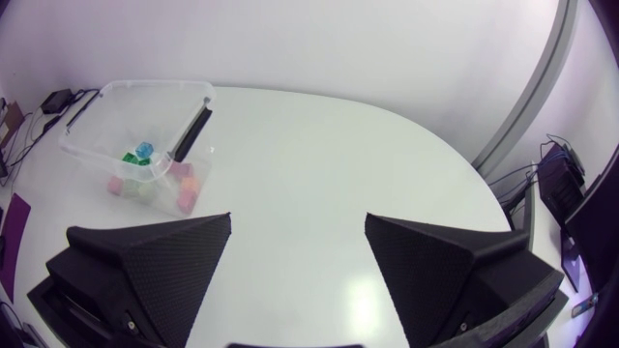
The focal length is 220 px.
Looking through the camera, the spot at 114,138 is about 36 centimetres away.
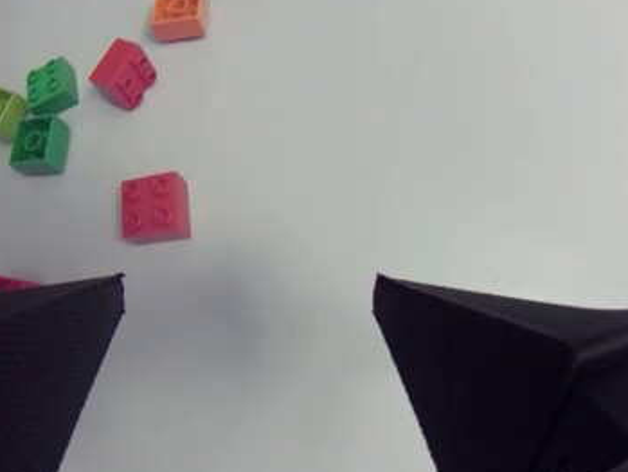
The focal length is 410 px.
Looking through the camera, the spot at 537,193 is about 21 centimetres away.
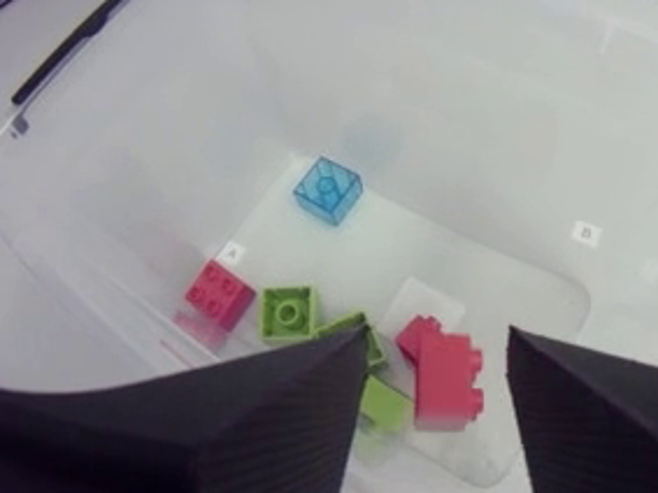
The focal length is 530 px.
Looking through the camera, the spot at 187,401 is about 6 centimetres away.
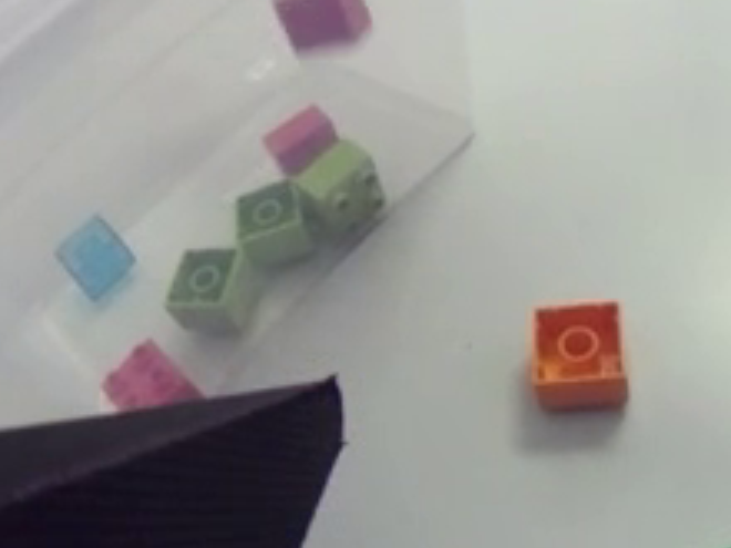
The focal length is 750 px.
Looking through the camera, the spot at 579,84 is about 36 centimetres away.
